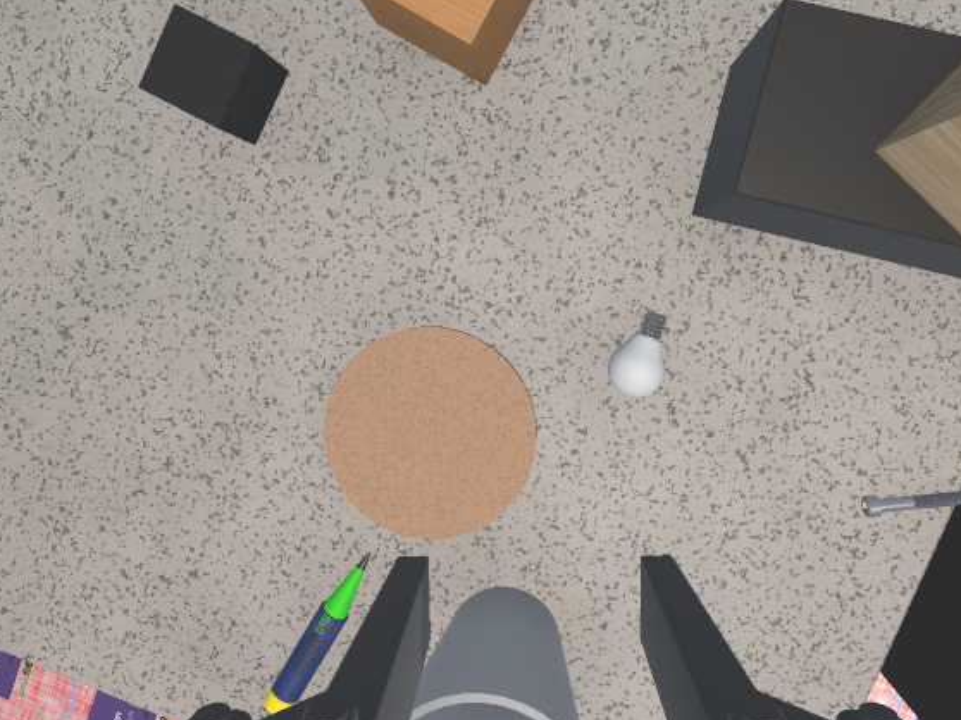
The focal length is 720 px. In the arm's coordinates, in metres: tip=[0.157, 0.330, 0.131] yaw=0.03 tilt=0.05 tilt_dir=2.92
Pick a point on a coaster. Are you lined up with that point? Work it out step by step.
Coaster: pixel (429, 433)
Spot straight below the gripper: (547, 431)
Error right in the image ≈ -0.052 m
Error up in the image ≈ 0.001 m
Image right, in the arm's axes = (cos(yaw), sin(yaw)) = (cos(0.03), sin(0.03)) = (1.000, 0.030)
Image up, in the arm's axes = (-sin(yaw), cos(yaw)) = (-0.030, 1.000)
Move = error right × image right + error up × image up = -0.052 × (1.000, 0.030) + 0.001 × (-0.030, 1.000) = (-0.052, -0.001) m
Target = tip + move = (0.157, 0.330) + (-0.052, -0.001) = (0.105, 0.329) m
Length of the move = √((-0.052)² + (-0.001)²) = 0.052 m
Lined up (within 0.02 m)? 0.052 ≥ 0.02, so no
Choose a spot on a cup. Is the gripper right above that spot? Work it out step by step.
Cup: pixel (502, 669)
Spot straight below the gripper: (547, 431)
Error right in the image ≈ -0.014 m
Error up in the image ≈ -0.063 m
Image right, in the arm's axes = (cos(yaw), sin(yaw)) = (cos(0.03), sin(0.03)) = (1.000, 0.030)
Image up, in the arm's axes = (-sin(yaw), cos(yaw)) = (-0.030, 1.000)
Move = error right × image right + error up × image up = -0.014 × (1.000, 0.030) + (-0.063) × (-0.030, 1.000) = (-0.012, -0.063) m
Target = tip + move = (0.157, 0.330) + (-0.012, -0.063) = (0.145, 0.267) m
Length of the move = √((-0.012)² + (-0.063)²) = 0.064 m
Lined up (within 0.02 m)? 0.064 ≥ 0.02, so no
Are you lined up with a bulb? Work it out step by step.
Bulb: pixel (639, 359)
Spot straight below the gripper: (547, 431)
Error right in the image ≈ 0.038 m
Error up in the image ≈ 0.035 m
Image right, in the arm's axes = (cos(yaw), sin(yaw)) = (cos(0.03), sin(0.03)) = (1.000, 0.030)
Image up, in the arm's axes = (-sin(yaw), cos(yaw)) = (-0.030, 1.000)
Move = error right × image right + error up × image up = 0.038 × (1.000, 0.030) + 0.035 × (-0.030, 1.000) = (0.037, 0.036) m
Target = tip + move = (0.157, 0.330) + (0.037, 0.036) = (0.194, 0.366) m
Length of the move = √(0.037² + 0.036²) = 0.052 m
Lined up (within 0.02 m)? 0.052 ≥ 0.02, so no
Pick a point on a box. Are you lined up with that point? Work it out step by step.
Box: pixel (829, 136)
Spot straight below the gripper: (547, 431)
Error right in the image ≈ 0.093 m
Error up in the image ≈ 0.112 m
Image right, in the arm's axes = (cos(yaw), sin(yaw)) = (cos(0.03), sin(0.03)) = (1.000, 0.030)
Image up, in the arm's axes = (-sin(yaw), cos(yaw)) = (-0.030, 1.000)
Move = error right × image right + error up × image up = 0.093 × (1.000, 0.030) + 0.112 × (-0.030, 1.000) = (0.090, 0.115) m
Target = tip + move = (0.157, 0.330) + (0.090, 0.115) = (0.247, 0.445) m
Length of the move = √(0.090² + 0.115²) = 0.146 m
Lined up (within 0.02 m)? 0.146 ≥ 0.02, so no
